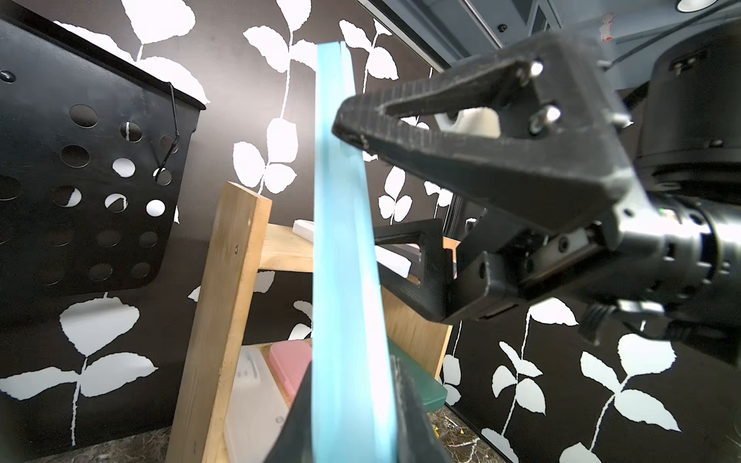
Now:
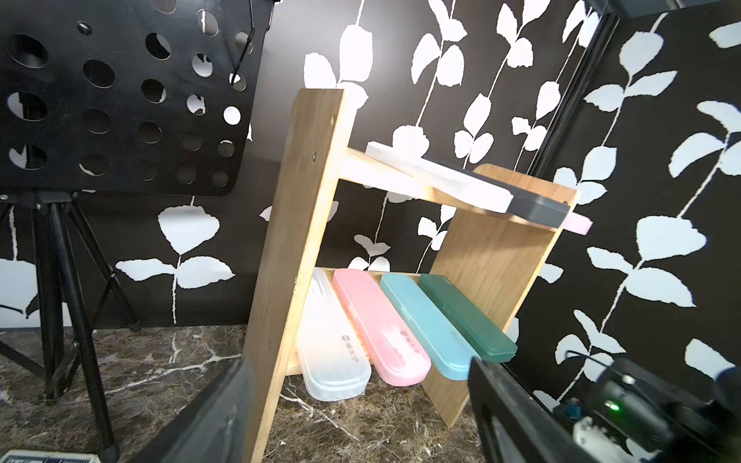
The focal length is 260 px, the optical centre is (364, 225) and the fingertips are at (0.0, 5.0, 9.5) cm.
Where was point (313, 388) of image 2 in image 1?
out of view
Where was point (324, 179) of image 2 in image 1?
[244, 272]
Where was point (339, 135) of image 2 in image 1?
[256, 232]
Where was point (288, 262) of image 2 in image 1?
[213, 351]
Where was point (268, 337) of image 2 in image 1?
[192, 437]
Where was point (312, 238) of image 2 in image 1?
[235, 327]
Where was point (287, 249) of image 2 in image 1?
[212, 338]
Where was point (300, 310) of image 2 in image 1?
[226, 401]
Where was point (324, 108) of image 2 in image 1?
[243, 209]
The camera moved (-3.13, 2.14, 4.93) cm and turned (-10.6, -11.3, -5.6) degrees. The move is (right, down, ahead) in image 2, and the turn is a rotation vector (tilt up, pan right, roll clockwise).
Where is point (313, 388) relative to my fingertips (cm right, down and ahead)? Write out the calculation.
Match in image 1: out of view, so can't triangulate
Depth by eye ≈ 25.9 cm
Right of the camera ≈ -5.1 cm
Down from the camera ≈ 15.3 cm
From the fingertips = (right, down, depth) - fingertips = (-5.1, 15.3, 25.9) - (0.0, 5.0, 9.5) = (-5.1, 10.3, 16.4) cm
Between the fingers? no
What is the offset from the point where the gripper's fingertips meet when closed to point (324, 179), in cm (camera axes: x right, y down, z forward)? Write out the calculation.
Match in image 1: (244, 272)
Lens distortion: small, but non-square pixels can throw off triangulation
Depth by eye ≈ 21.8 cm
Right of the camera ≈ -3.3 cm
Down from the camera ≈ -3.6 cm
From the fingertips = (right, down, depth) - fingertips = (-3.3, -3.6, 21.8) - (0.0, 5.0, 9.5) = (-3.3, -8.6, 12.3) cm
Between the fingers? no
